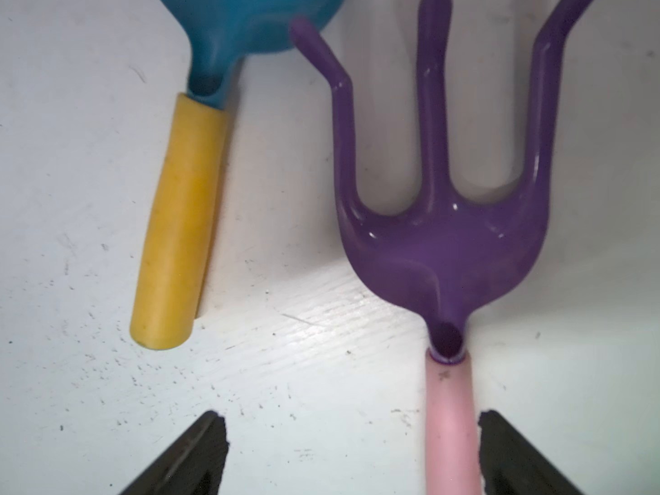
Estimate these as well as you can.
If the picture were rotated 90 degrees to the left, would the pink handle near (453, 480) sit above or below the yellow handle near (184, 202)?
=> above
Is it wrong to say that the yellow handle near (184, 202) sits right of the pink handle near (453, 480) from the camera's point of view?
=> yes
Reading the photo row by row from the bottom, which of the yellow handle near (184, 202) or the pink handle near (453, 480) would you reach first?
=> the pink handle
